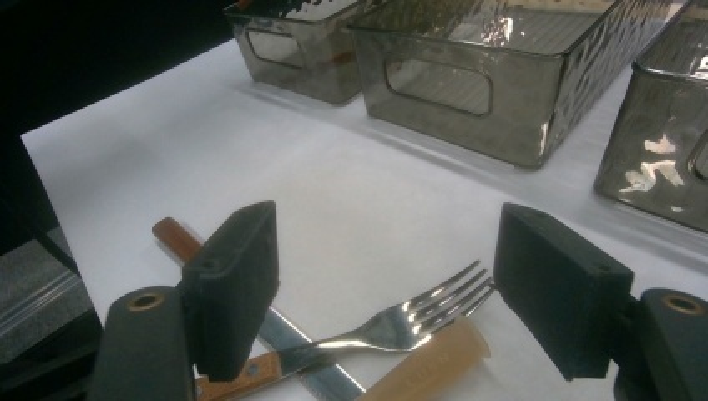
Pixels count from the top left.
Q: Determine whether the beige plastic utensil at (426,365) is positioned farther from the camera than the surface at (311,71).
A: No
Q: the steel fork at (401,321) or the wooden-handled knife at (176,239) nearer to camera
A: steel fork
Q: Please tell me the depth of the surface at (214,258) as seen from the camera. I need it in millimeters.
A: 70
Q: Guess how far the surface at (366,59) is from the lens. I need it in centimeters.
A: 27
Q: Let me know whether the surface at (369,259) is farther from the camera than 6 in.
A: Yes
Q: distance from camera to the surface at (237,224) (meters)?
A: 0.09
